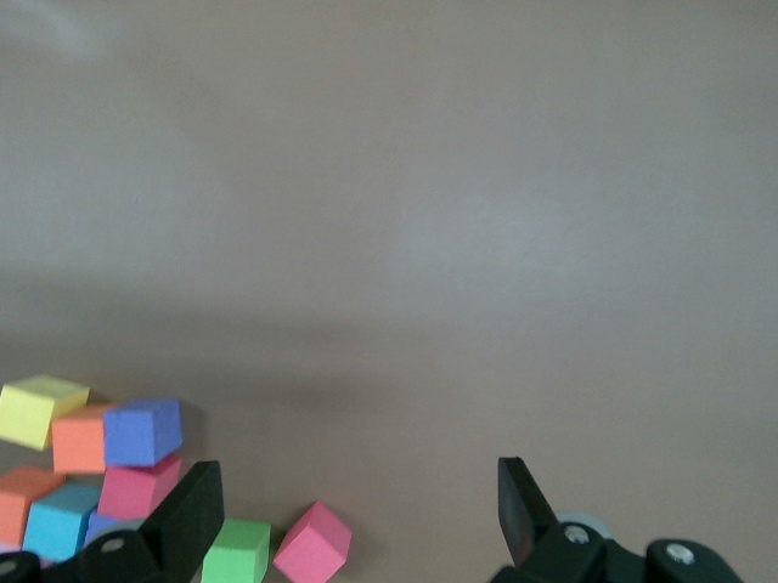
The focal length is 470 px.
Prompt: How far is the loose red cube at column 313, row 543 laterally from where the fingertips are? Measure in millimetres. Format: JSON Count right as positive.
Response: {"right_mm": -74}

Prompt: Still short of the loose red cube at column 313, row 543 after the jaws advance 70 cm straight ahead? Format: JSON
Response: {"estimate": false}

